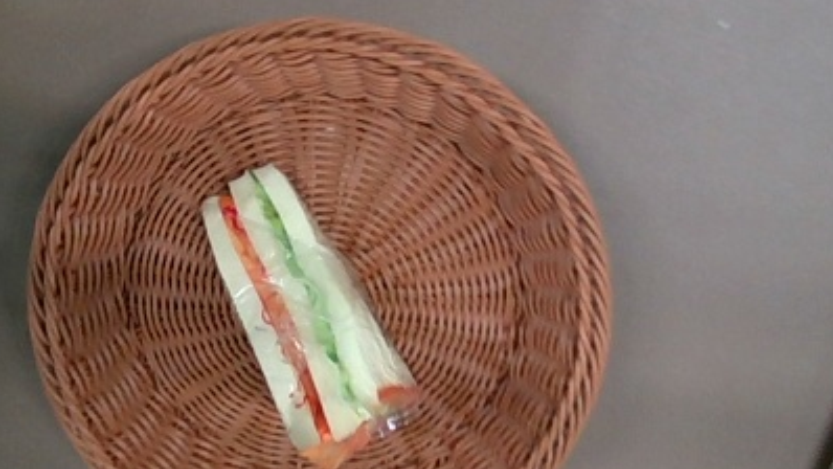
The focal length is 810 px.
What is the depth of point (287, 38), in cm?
37.4
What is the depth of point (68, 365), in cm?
42.1
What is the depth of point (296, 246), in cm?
38.6
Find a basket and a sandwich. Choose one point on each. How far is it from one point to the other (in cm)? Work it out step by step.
Basket: at (522, 250), depth ≈ 43.3 cm
Sandwich: at (302, 325), depth ≈ 36.1 cm
Gap in the image plane ≈ 11.6 cm
Depth gap = 43.3 - 36.1 = 7.2 cm
Straight-line distance = sqrt(gap in the image plane^2 + depth gap^2) = sqrt(11.6^2 + 7.2^2) = 13.7 cm
